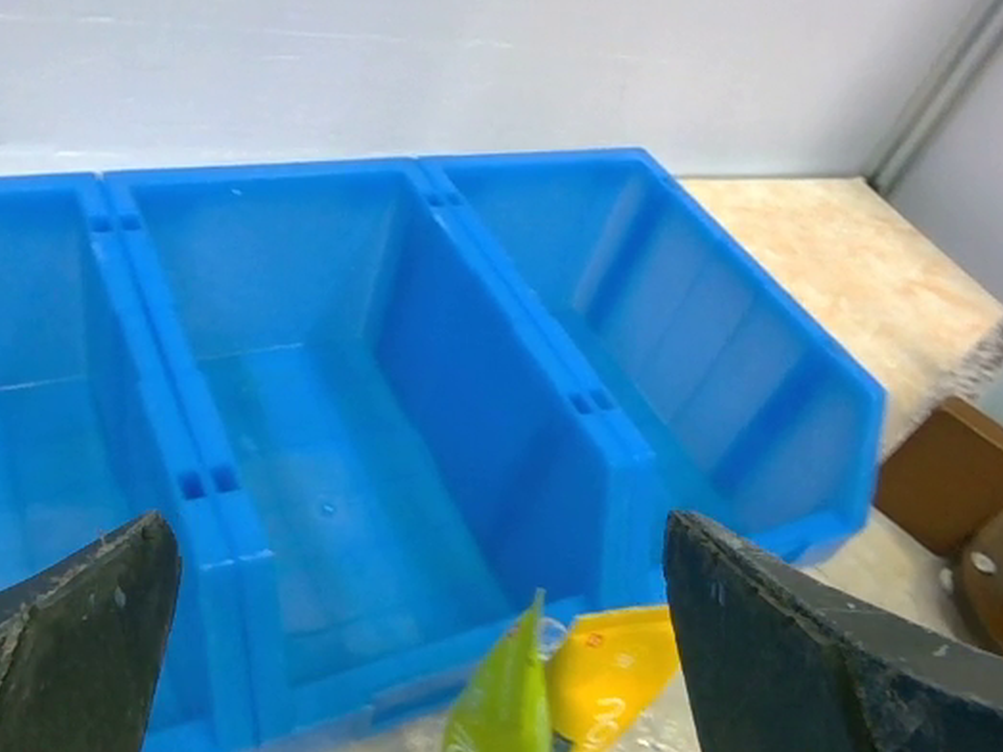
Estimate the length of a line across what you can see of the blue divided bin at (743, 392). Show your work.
Real size: about 24.6 cm
Edge pixels: (574, 153), (822, 557)
Apparent size = sqrt((822 - 574)^2 + (557 - 153)^2) = 474 px
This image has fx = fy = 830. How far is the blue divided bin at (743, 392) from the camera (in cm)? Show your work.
Depth = focal length * real size / apparent size = 830 * 24.6 / 474 = 43.1 cm
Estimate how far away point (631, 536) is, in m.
0.320
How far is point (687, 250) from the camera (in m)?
0.455
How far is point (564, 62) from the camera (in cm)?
62.9
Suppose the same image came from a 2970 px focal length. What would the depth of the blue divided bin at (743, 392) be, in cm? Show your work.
Depth = focal length * real size / apparent size = 2970 * 24.6 / 474 = 154.1 cm
